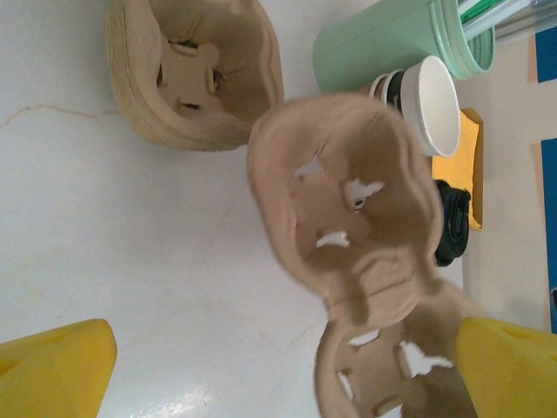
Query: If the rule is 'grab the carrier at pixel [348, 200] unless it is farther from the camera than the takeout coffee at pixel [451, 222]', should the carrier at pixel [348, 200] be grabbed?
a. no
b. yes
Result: b
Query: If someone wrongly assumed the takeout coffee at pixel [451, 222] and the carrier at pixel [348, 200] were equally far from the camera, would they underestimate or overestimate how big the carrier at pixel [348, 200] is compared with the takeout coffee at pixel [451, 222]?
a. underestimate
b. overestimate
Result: b
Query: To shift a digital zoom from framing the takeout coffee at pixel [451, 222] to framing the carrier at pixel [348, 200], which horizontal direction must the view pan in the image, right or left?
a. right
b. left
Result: b
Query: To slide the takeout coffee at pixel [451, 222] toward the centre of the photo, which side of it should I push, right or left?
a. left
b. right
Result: b
